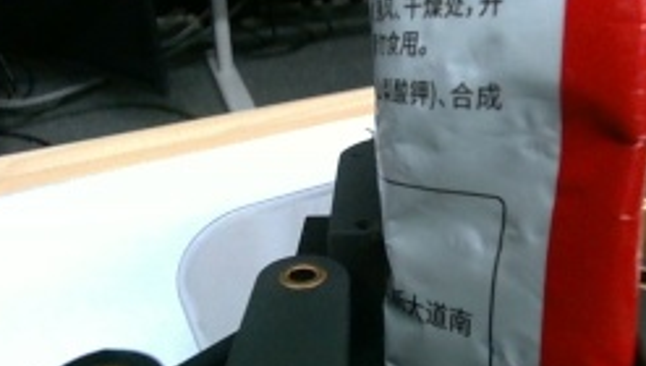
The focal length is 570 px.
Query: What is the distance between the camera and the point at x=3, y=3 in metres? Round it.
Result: 1.4 m.
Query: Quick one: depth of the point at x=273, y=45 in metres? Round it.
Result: 1.9 m.
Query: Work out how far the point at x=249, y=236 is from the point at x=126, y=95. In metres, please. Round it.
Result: 1.5 m.
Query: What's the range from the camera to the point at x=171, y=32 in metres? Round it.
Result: 1.8 m.
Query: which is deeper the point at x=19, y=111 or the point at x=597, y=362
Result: The point at x=19, y=111.
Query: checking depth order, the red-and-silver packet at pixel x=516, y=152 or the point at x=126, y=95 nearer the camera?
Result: The red-and-silver packet at pixel x=516, y=152.
